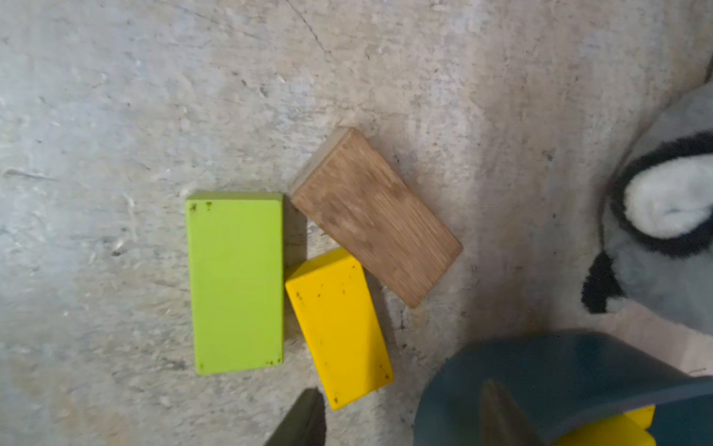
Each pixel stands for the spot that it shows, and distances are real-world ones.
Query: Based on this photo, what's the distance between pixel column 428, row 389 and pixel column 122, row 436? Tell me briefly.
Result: About 0.127 m, straight-line.
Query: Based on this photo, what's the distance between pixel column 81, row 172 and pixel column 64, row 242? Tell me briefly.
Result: About 0.022 m, straight-line.
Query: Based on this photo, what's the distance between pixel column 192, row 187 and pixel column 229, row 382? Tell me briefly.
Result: About 0.076 m, straight-line.
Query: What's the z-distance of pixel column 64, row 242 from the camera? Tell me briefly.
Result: Its depth is about 0.127 m.
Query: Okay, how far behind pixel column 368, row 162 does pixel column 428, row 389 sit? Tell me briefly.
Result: I'd say 0.057 m.
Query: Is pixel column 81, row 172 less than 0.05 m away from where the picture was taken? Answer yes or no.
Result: no
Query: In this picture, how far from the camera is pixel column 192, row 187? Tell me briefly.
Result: Around 0.131 m.
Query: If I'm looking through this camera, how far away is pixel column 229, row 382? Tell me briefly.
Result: Pixel column 229, row 382 sits about 0.151 m away.
